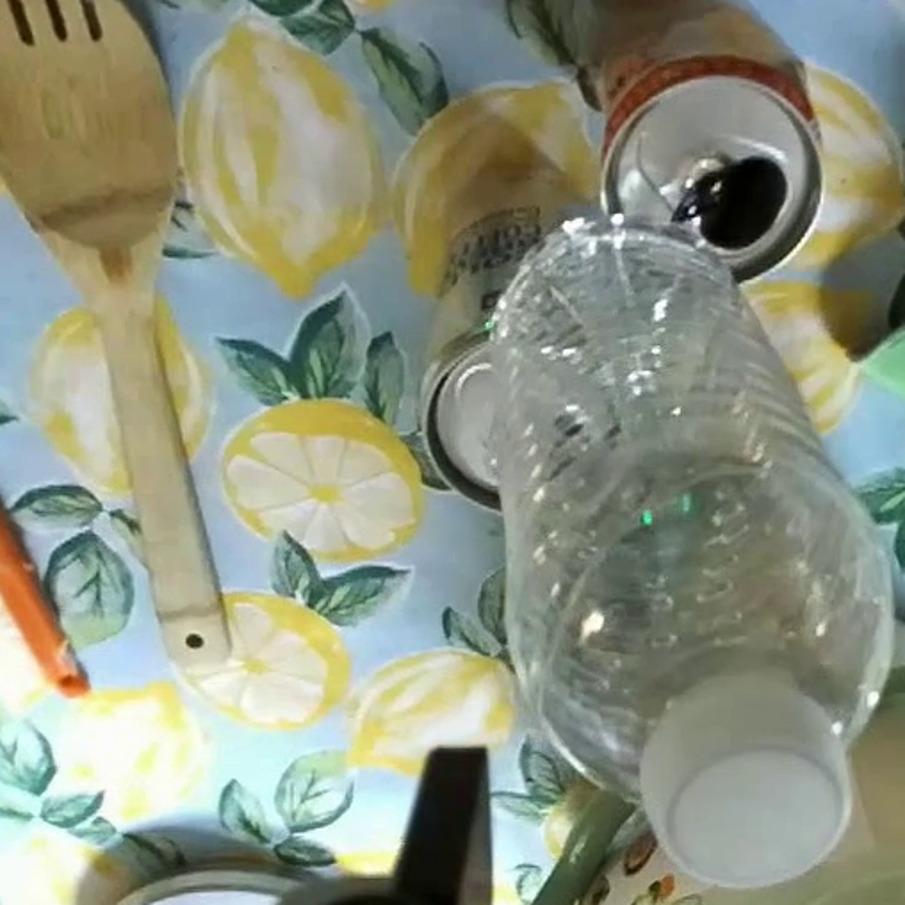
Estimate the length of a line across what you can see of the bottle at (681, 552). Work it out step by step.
Actual size ≈ 6.4 cm
Opposite edges: (507, 564), (877, 539)
Size in the image = sqrt((877 - 507)^2 + (564 - 539)^2) = 371 px
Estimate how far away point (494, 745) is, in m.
0.618
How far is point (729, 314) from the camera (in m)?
0.281
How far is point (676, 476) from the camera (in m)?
0.217
